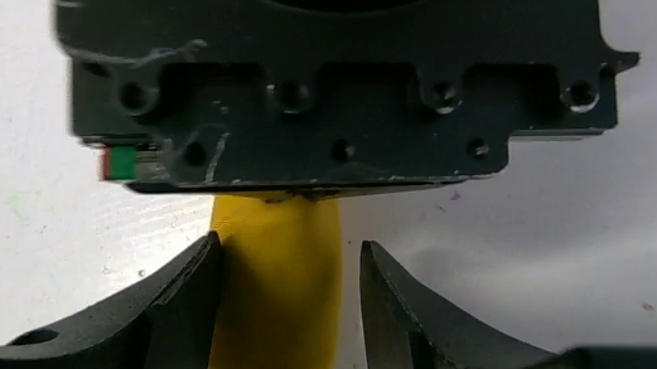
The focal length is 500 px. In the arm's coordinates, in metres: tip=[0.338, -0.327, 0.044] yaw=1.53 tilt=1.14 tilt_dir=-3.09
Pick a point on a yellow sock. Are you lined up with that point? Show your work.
Yellow sock: pixel (283, 273)
Where the gripper would land, going straight down: (291, 246)
Gap right in the picture: about -0.001 m
Gap up in the picture: about -0.009 m
Picture right, in the arm's axes = (cos(yaw), sin(yaw)) = (cos(1.53), sin(1.53)) = (0.041, 0.999)
Picture up, in the arm's axes = (-sin(yaw), cos(yaw)) = (-0.999, 0.041)
Move = gap right * picture right + gap up * picture up = -0.001 * (0.041, 0.999) + (-0.009) * (-0.999, 0.041) = (0.009, -0.001) m
Target = tip + move = (0.338, -0.327) + (0.009, -0.001) = (0.347, -0.328) m
Distance to move = sqrt(0.009^2 + (-0.001)^2) = 0.009 m
Lined up (within 0.02 m)? 0.009 < 0.02, so yes
